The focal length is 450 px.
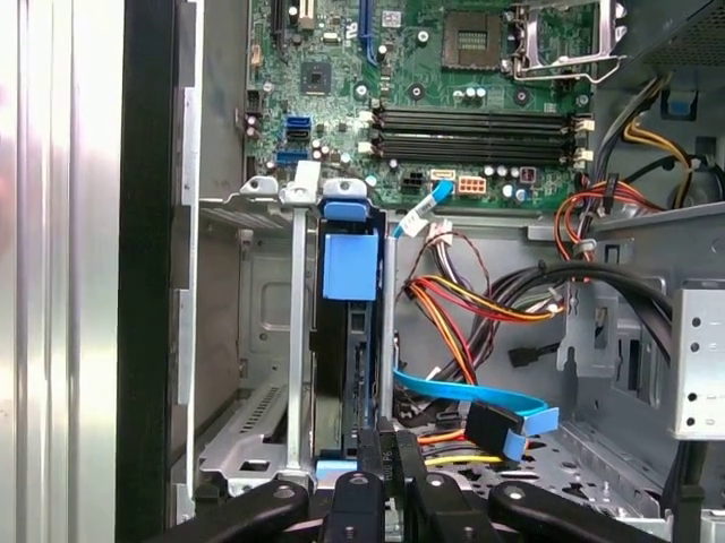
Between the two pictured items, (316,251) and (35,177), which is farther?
(35,177)

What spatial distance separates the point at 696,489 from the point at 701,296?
0.248 feet

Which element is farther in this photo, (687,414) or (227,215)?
(227,215)

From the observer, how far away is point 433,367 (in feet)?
1.108

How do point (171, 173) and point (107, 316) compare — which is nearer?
point (171, 173)

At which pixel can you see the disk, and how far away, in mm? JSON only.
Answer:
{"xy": [341, 362], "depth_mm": 187}

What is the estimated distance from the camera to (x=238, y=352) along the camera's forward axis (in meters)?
0.330

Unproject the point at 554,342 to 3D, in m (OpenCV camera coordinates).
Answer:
(0.145, 0.049, 0.336)

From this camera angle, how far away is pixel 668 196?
1.087 feet

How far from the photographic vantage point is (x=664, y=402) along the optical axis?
0.779 ft

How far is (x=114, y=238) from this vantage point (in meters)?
0.339

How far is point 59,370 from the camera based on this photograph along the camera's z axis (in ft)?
1.119

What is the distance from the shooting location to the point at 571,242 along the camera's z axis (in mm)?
315

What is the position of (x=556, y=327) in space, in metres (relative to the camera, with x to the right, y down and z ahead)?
(0.146, 0.038, 0.336)

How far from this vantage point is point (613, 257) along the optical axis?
291mm

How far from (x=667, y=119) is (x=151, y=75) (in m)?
0.350

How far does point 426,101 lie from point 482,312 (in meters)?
0.160

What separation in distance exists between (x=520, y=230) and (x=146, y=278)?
0.858ft
